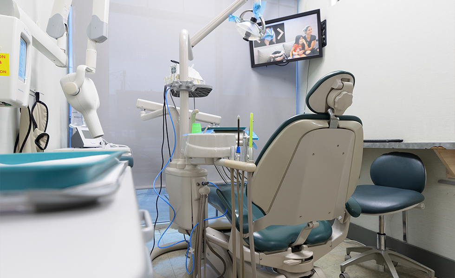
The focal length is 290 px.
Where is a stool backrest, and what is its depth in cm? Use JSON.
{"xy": [399, 171], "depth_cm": 208.4}
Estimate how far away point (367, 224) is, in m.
2.519
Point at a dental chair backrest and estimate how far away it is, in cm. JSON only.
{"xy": [311, 159], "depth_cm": 125.4}
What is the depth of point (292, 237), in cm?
135.9
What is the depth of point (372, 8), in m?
2.590
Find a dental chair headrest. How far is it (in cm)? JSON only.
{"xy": [332, 93], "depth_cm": 122.9}
